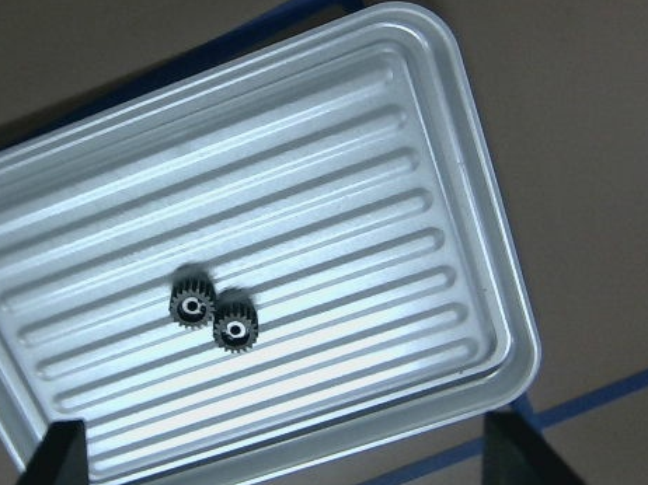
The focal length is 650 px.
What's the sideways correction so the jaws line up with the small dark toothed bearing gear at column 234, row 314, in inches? Left: 0.4 inches
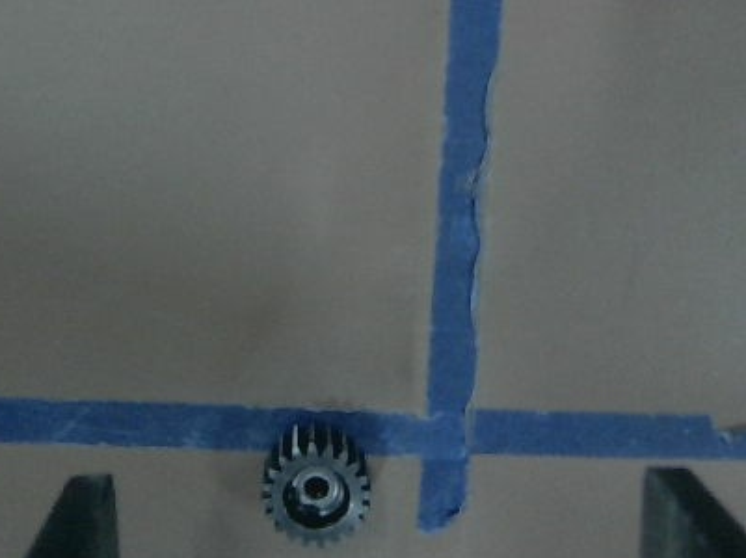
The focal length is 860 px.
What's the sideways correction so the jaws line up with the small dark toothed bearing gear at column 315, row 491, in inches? Left: 0.4 inches
